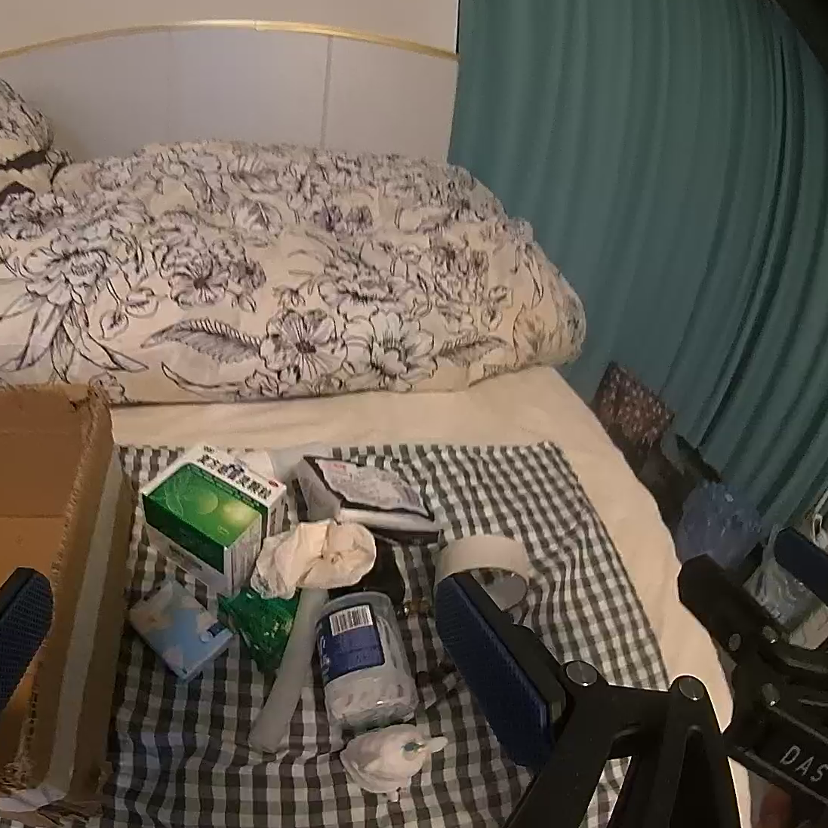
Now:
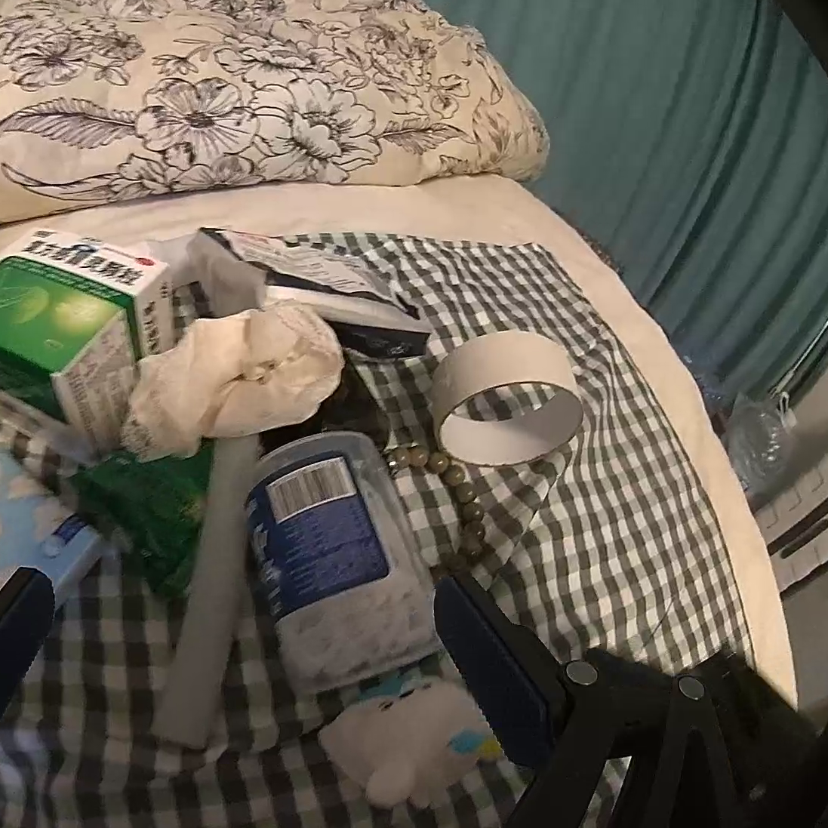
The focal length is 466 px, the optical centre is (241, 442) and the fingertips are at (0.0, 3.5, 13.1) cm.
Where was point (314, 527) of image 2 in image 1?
[349, 639]
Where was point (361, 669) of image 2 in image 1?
[367, 719]
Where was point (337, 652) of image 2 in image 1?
[354, 706]
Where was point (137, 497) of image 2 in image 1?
[255, 616]
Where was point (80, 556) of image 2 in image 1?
[220, 645]
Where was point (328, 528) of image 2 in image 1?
[356, 639]
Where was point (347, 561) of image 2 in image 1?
[363, 656]
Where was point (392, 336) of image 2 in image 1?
[414, 534]
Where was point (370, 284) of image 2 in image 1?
[405, 499]
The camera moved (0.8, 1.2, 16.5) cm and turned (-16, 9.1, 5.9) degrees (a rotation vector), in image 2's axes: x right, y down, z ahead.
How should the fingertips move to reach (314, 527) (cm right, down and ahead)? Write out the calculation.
Same point in image 1: (349, 639)
Lens distortion: too large to triangulate
Estimated depth ≈ 15.6 cm
Right of the camera = (x - centre x) × depth / focal length = (314 - 241) × 15.6 / 466 = 2.4 cm
Down from the camera = (y - centre y) × depth / focal length = (527 - 442) × 15.6 / 466 = 2.8 cm
Offset = (right, down, depth) - fingertips = (2.4, 2.8, 15.6) - (0.0, 3.5, 13.1) = (2.4, -0.7, 2.5) cm
Between the fingers? no
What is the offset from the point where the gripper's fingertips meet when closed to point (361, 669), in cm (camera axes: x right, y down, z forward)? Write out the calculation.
Same point in image 1: (367, 719)
Lens distortion: too large to triangulate
Estimated depth ≈ 14.0 cm
Right of the camera ≈ 4.0 cm
Down from the camera ≈ 7.7 cm
Offset = (right, down, depth) - fingertips = (4.0, 7.7, 14.0) - (0.0, 3.5, 13.1) = (4.0, 4.2, 0.9) cm
Between the fingers? no
